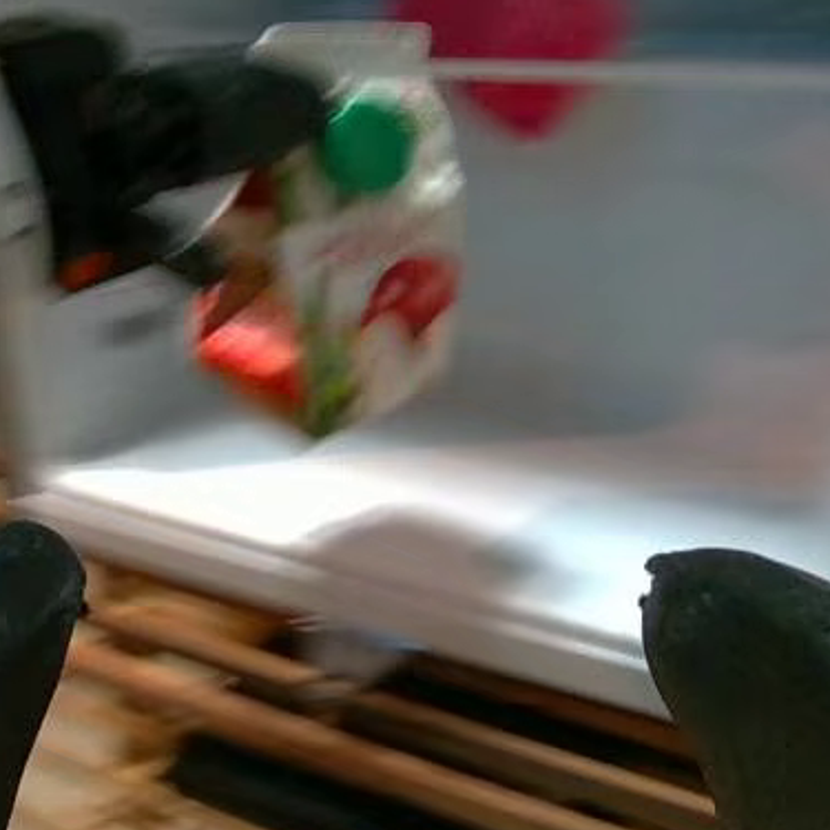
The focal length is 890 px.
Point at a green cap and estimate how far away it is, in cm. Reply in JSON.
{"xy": [366, 144], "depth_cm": 28.1}
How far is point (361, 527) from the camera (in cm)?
42.5
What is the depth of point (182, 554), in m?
0.424
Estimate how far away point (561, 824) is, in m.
0.334
